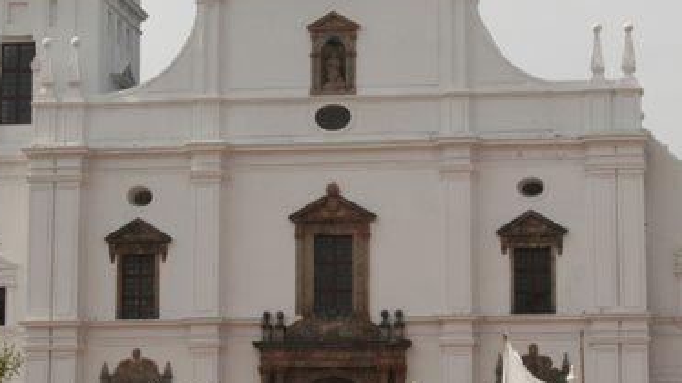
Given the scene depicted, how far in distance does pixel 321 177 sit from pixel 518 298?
5.27 m

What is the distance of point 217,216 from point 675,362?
10.9m

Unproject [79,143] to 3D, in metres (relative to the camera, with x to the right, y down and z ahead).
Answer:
(-6.08, -1.12, 49.59)

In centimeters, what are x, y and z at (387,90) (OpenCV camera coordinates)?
(107, -232, 4897)

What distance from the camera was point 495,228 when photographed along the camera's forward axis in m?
48.5

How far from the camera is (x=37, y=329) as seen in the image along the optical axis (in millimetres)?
48799

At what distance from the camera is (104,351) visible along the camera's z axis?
49.1 meters

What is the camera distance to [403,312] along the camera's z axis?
159ft

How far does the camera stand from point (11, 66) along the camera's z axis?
51805mm

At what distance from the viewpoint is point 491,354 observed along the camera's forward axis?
47923 millimetres

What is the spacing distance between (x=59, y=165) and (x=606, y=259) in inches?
503

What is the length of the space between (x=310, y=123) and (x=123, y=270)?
552cm

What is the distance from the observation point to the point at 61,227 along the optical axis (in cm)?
4930

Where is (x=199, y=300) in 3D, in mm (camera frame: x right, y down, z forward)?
(-3217, 2467, 48753)

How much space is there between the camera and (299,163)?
49176 millimetres

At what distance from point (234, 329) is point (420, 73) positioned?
722 cm

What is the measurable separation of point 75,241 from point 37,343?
2.49 meters

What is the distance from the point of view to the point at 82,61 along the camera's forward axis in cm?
5113
